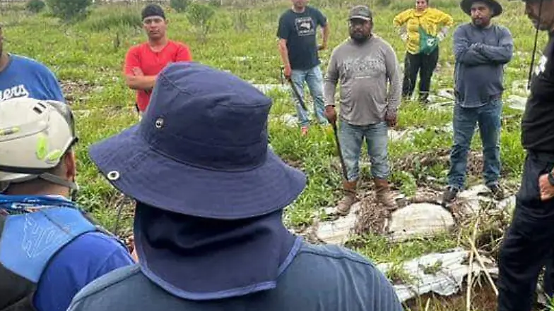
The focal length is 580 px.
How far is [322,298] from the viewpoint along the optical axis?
3.51 feet

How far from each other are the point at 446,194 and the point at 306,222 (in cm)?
127

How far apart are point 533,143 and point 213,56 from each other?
11.1 metres

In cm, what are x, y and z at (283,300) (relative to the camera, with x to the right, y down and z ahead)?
(2, 25, 104)

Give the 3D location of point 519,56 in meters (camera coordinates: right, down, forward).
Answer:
(5.12, -2.08, 11.40)

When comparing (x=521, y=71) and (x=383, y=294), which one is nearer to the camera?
(x=383, y=294)

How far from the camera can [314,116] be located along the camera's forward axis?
7523mm

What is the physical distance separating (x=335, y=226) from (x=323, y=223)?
0.44 ft

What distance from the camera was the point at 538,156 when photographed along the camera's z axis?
2.75 m

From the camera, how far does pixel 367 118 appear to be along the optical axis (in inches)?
191

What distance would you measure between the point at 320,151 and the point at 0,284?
15.5 feet

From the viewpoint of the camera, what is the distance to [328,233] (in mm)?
4706

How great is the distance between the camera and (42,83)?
11.8 ft

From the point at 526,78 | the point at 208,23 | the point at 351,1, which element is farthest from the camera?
the point at 351,1

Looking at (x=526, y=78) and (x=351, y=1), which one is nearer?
(x=526, y=78)

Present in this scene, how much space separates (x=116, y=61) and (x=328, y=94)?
30.6 ft

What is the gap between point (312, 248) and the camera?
111 cm

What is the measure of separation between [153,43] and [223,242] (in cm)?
467

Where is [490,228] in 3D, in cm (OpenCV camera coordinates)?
(155, 53, 402)

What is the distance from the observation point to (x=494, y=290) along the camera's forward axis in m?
3.65

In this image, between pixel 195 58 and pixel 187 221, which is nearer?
pixel 187 221

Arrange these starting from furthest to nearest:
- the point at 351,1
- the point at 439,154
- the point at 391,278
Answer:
the point at 351,1
the point at 439,154
the point at 391,278

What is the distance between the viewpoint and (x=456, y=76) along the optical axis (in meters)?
4.97
